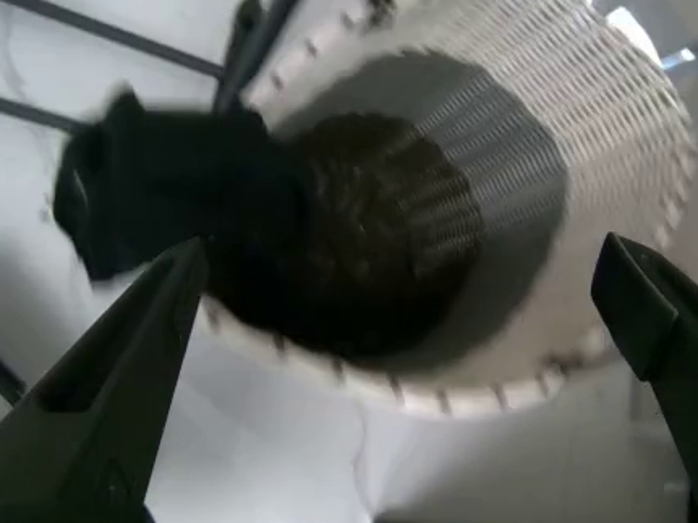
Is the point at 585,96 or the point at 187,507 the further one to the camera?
the point at 187,507

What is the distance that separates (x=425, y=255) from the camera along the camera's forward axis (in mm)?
808

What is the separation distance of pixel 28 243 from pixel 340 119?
0.419 metres

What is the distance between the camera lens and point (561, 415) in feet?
3.205

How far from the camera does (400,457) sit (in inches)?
32.93

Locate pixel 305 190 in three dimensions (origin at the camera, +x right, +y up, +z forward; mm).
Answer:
(-29, 48, 351)

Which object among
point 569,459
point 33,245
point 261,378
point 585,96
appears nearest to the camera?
point 585,96

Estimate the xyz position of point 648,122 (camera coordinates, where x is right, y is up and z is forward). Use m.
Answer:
(0.324, 0.151, 0.557)

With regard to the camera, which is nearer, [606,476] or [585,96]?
[585,96]

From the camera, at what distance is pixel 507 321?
55.1cm

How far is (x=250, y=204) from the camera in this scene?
0.323 m

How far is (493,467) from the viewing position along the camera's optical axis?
0.906 metres

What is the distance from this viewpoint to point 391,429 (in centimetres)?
83.4

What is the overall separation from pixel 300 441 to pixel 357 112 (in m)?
0.472

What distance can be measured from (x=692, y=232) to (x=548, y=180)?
0.571 m

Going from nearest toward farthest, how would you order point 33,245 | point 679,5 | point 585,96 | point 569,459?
point 585,96, point 33,245, point 569,459, point 679,5

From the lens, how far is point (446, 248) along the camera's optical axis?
0.788 m

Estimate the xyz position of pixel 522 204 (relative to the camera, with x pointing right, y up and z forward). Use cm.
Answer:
(23.1, 7.6, 69.4)

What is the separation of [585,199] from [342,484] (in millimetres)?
533

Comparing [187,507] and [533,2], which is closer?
[533,2]

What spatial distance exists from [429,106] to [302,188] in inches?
14.76

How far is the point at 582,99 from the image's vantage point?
0.581 metres

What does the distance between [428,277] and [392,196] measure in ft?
0.461
